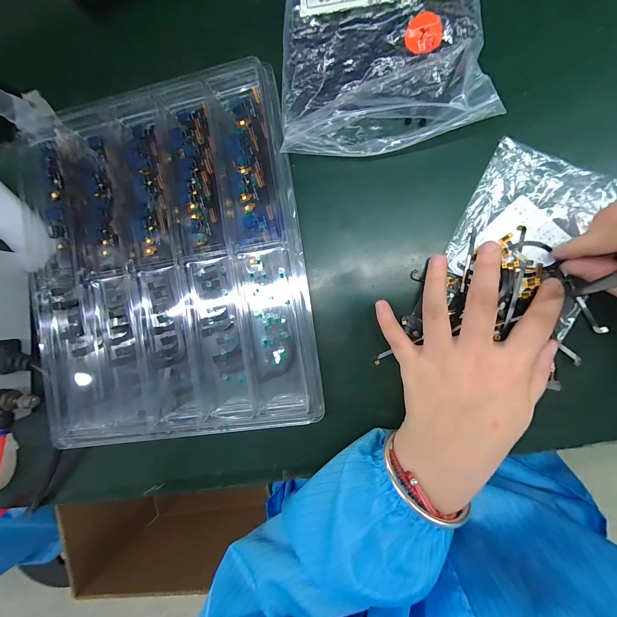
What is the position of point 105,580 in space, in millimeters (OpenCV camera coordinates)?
(-415, 556, 570)

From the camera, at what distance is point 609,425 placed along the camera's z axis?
0.637 ft

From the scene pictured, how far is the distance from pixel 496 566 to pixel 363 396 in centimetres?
15.1

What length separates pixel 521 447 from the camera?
0.657 feet

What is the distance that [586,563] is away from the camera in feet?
0.61

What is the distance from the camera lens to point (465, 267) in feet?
0.66

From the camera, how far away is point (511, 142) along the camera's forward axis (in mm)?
192

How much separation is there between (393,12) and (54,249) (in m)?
0.32

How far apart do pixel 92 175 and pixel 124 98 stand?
0.220 ft

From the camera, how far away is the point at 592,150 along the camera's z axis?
0.19 meters

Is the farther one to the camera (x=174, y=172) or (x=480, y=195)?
(x=174, y=172)

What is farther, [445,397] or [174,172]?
[174,172]

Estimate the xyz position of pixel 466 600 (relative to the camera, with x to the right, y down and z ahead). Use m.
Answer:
(0.099, 0.184, 0.175)

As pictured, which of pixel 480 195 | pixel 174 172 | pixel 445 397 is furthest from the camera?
pixel 174 172

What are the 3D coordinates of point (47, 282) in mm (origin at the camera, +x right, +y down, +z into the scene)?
(-220, -22, 235)

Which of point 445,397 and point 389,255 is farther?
point 389,255

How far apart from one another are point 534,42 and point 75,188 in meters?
0.36

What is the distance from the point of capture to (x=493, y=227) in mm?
199

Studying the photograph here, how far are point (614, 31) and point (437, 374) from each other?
25.7 cm

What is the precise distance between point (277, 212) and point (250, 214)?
0.02m

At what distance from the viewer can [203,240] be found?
218 millimetres

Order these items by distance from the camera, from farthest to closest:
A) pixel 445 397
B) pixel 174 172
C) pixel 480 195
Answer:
pixel 174 172 > pixel 480 195 > pixel 445 397

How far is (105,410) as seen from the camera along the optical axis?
0.791ft
